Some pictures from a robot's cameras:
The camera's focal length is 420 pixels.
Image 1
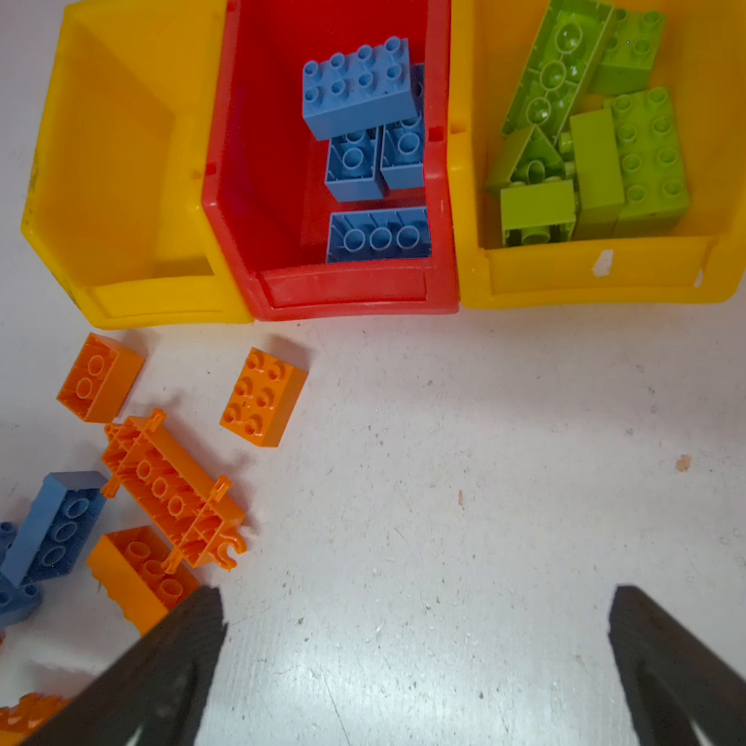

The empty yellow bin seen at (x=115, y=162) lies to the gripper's left.
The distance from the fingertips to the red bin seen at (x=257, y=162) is 22.5 cm.
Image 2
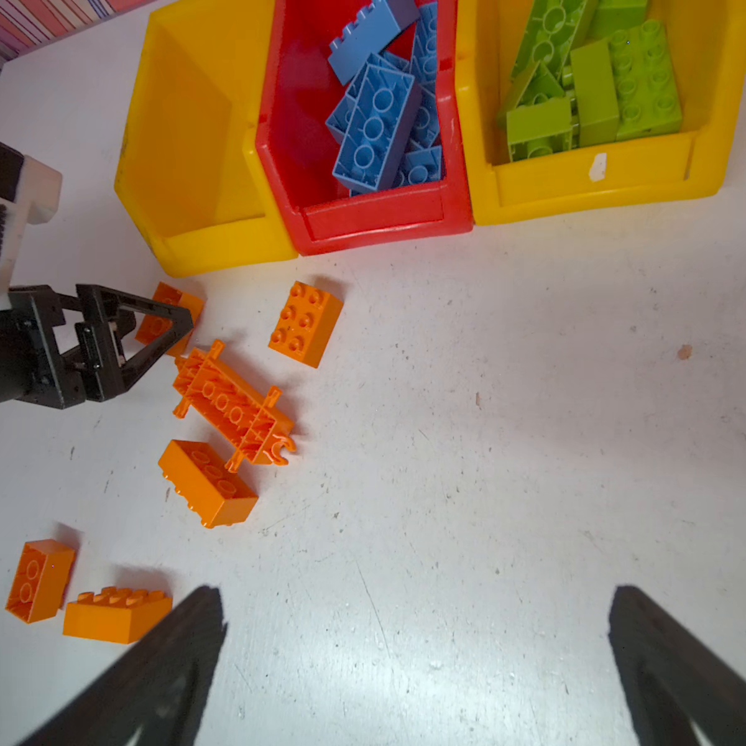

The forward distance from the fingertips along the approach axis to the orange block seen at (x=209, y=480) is 15.5 cm.
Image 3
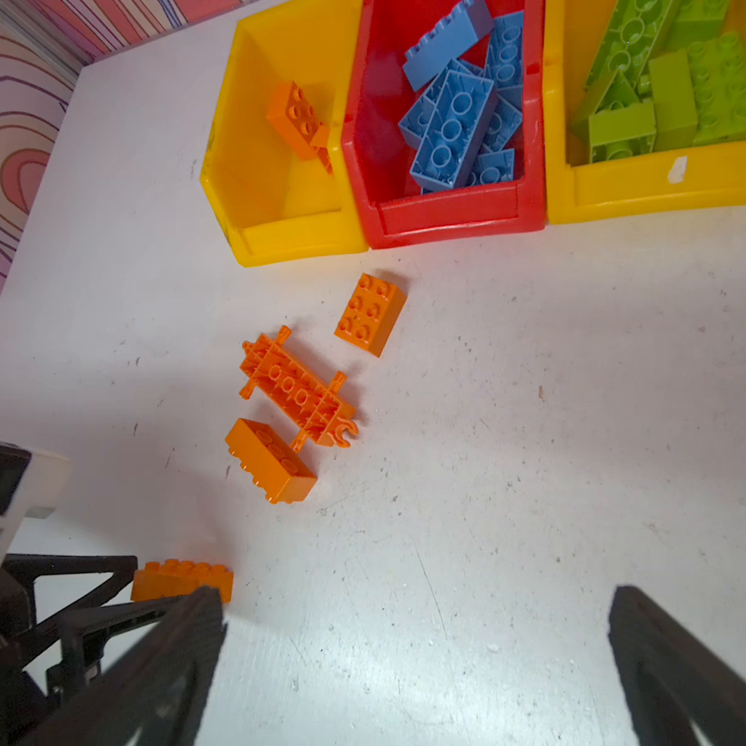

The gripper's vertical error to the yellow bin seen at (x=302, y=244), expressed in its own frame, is 2.6 cm up.
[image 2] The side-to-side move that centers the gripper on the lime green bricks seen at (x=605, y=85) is 10.8 cm to the right.
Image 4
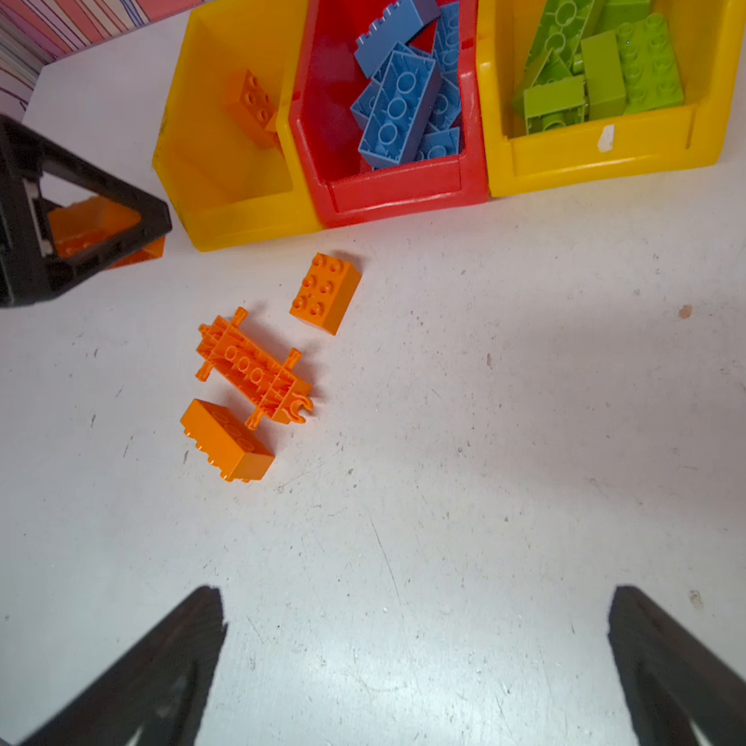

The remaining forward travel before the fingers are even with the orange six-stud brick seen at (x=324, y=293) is 22.6 cm.
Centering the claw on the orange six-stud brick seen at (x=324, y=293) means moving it 5.7 cm to the left and 0.2 cm up.
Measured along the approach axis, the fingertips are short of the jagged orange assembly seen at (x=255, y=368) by 20.6 cm.
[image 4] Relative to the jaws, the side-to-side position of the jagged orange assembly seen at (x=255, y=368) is 10.7 cm to the left.
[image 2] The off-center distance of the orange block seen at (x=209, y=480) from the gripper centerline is 12.9 cm to the left.
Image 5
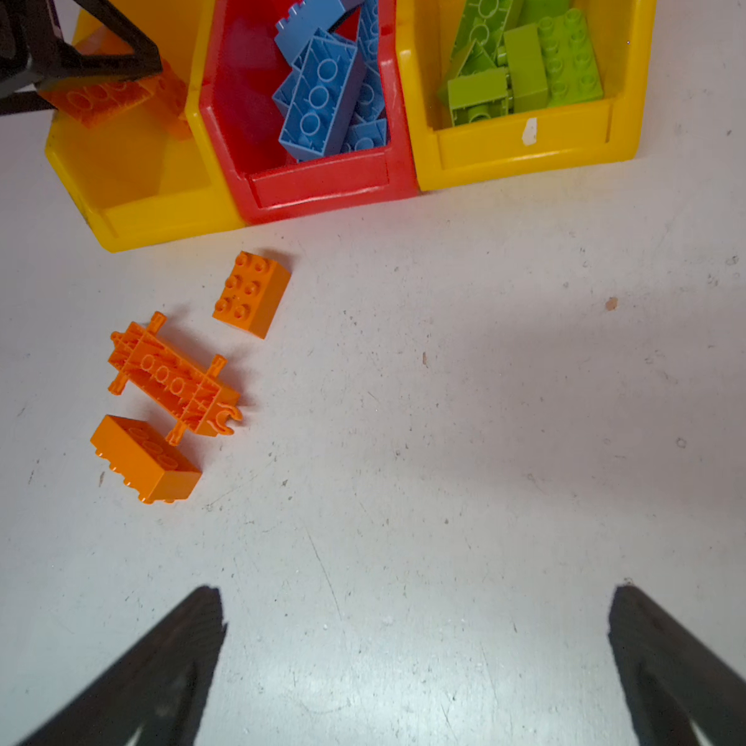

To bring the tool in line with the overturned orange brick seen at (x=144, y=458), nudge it left.
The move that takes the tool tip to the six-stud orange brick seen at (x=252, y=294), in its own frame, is 10.1 cm to the left, 0.7 cm up and 20.7 cm forward.
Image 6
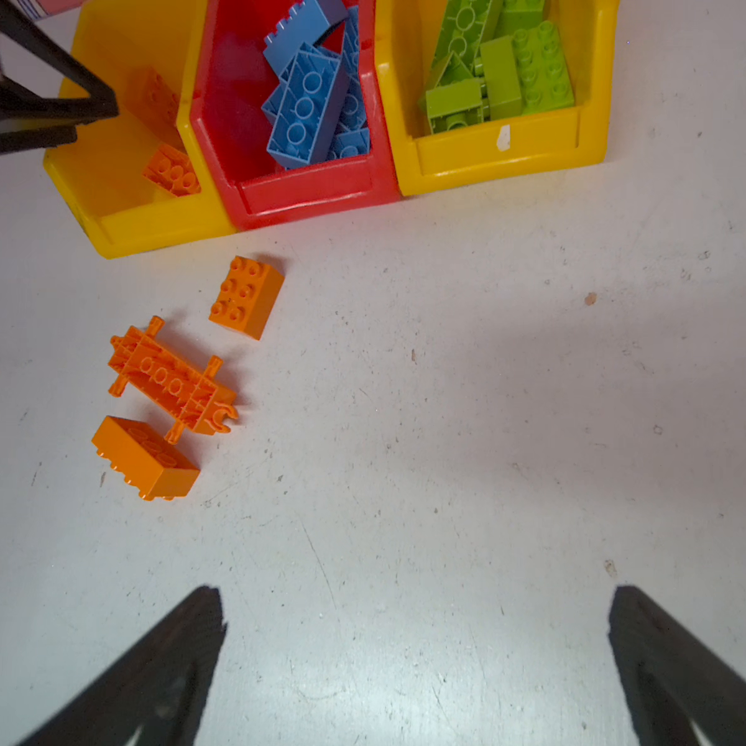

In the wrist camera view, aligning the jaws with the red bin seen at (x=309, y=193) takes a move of 6.2 cm to the left and 6.3 cm up.
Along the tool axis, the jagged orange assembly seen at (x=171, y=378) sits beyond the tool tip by 19.3 cm.
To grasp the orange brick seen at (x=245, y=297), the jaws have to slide left.
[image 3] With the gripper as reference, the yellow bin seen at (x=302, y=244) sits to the left.
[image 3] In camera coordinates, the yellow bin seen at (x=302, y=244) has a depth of 31.6 cm.
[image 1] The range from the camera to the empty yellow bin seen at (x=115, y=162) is 28.1 cm.
